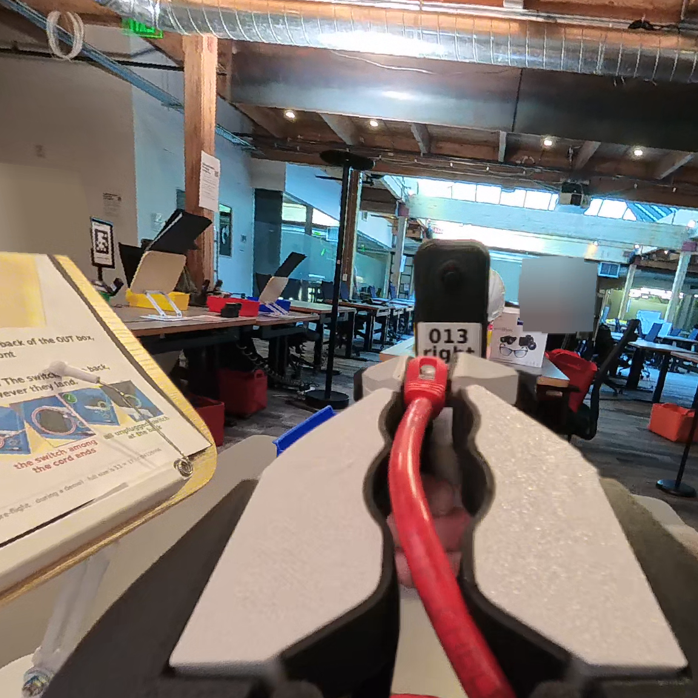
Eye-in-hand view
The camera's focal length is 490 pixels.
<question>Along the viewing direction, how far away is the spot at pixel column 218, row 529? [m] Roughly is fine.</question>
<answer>The depth is 0.08 m.</answer>
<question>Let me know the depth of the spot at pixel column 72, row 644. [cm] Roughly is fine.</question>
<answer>It's 32 cm away.</answer>
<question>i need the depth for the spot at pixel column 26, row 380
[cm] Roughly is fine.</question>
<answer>About 30 cm from the camera.</answer>
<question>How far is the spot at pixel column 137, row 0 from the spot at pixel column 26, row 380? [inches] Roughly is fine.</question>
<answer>185 in</answer>
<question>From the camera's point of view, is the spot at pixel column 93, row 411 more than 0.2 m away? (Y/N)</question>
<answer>Y</answer>
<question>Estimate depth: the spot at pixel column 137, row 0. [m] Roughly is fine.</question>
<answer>Somewhere near 4.22 m.</answer>
